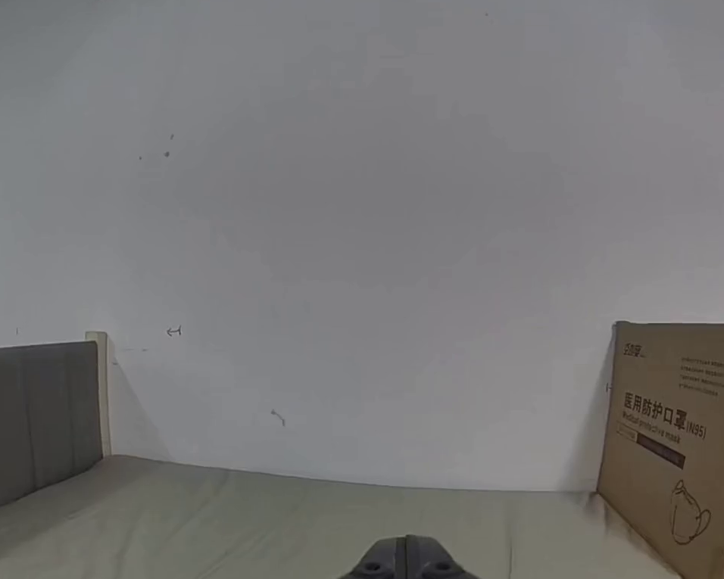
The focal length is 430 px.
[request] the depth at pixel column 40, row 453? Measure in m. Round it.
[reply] 0.85 m
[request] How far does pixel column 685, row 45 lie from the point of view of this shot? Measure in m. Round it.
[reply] 1.10 m
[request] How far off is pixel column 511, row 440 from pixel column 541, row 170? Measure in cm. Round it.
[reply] 77 cm
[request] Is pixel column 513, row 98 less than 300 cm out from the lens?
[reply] yes
